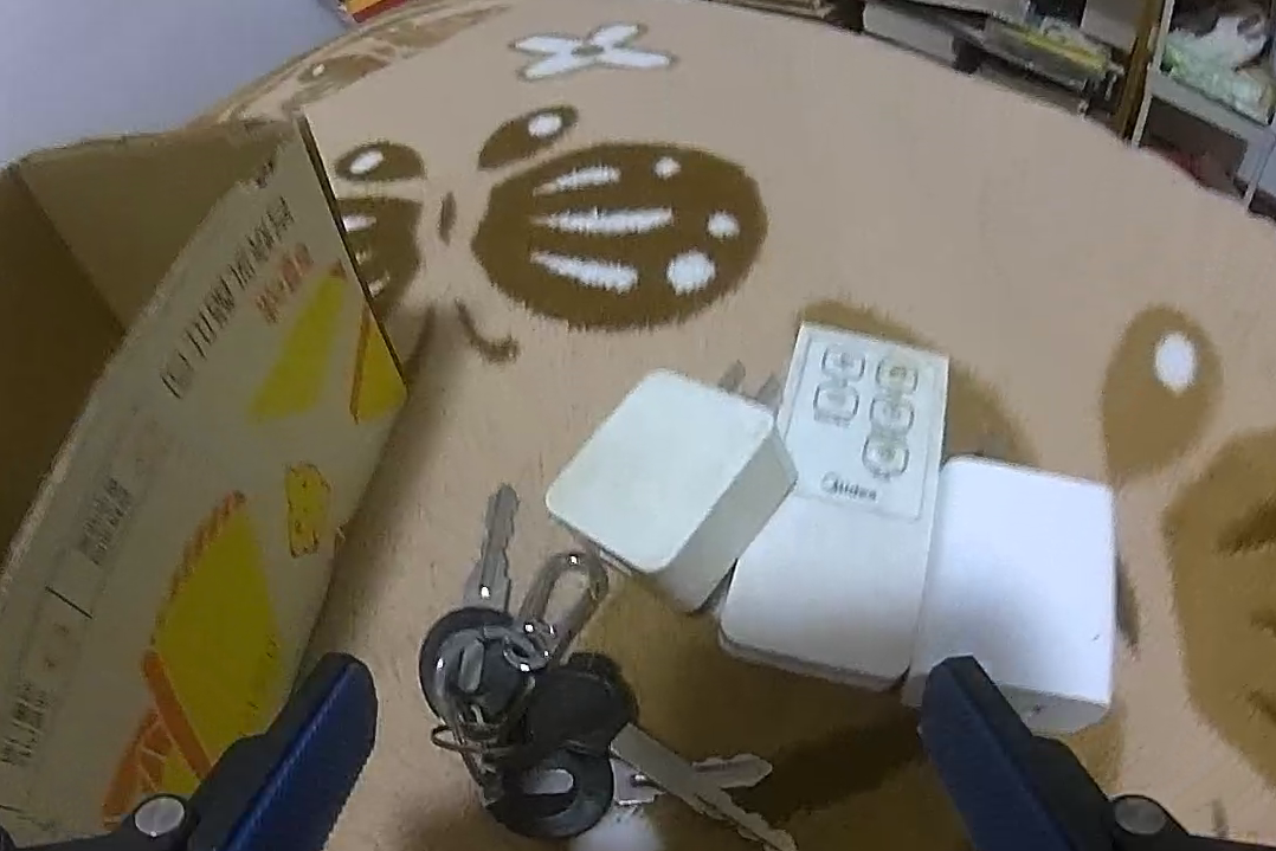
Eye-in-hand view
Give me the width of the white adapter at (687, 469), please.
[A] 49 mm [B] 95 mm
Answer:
A
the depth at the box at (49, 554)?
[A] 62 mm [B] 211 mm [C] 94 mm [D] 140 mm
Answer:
C
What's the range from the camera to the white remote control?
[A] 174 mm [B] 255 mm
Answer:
A
